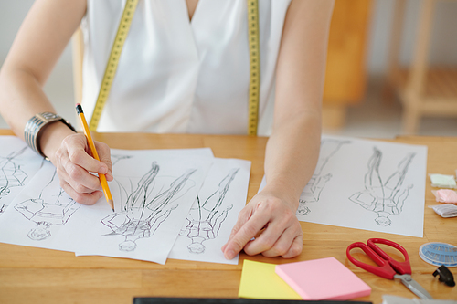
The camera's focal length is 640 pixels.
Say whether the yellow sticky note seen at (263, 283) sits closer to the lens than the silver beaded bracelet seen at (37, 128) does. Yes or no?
Yes.
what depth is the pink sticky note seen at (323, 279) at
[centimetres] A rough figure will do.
75 centimetres.
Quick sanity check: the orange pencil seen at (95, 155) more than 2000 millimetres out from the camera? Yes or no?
No.
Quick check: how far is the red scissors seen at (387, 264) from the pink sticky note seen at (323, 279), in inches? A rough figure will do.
4 inches.
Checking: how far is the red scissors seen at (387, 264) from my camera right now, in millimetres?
781 millimetres.
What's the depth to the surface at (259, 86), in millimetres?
1255 millimetres.
